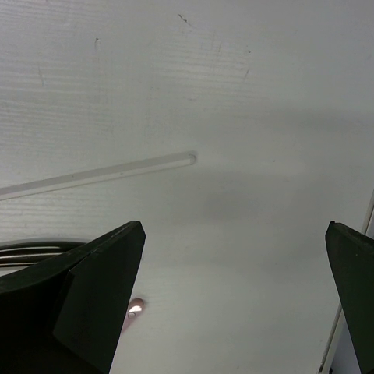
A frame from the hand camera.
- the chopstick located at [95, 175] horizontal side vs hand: Left
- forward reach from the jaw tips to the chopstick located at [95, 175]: 5.9 centimeters
